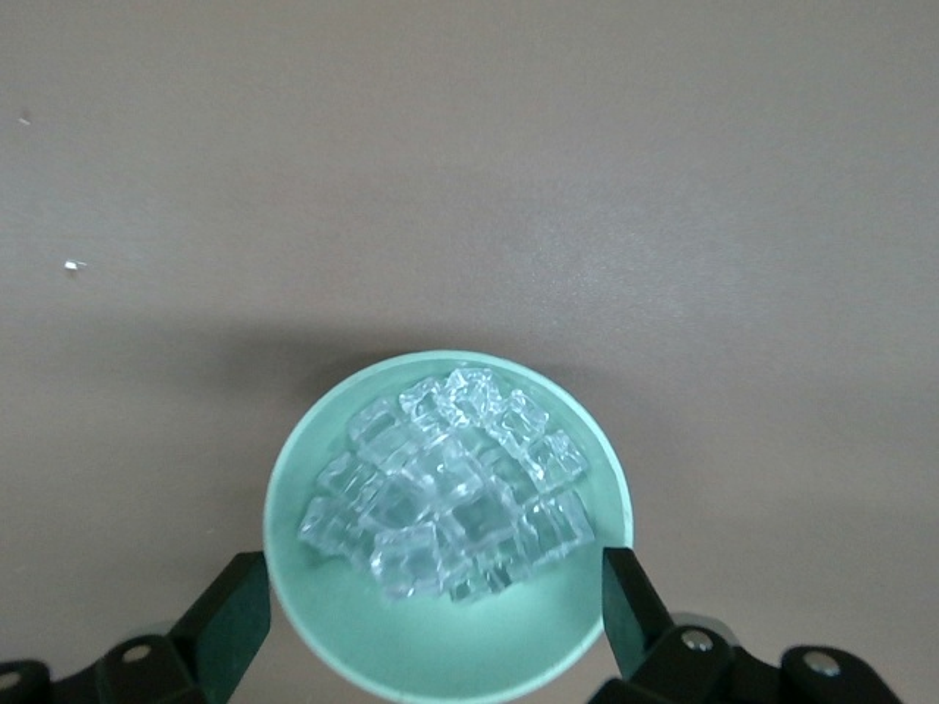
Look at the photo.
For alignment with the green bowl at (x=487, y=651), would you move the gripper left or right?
The answer is right.
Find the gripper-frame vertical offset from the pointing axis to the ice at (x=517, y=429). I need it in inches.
It's 0.9 in up in the gripper's frame.
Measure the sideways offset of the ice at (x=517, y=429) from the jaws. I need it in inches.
I'd say 1.1 in right.
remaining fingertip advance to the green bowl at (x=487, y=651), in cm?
Roughly 5.4 cm.
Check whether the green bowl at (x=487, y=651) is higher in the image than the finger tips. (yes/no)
No.
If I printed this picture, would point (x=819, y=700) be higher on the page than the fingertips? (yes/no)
No.
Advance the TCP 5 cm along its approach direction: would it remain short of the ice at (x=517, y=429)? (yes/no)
yes
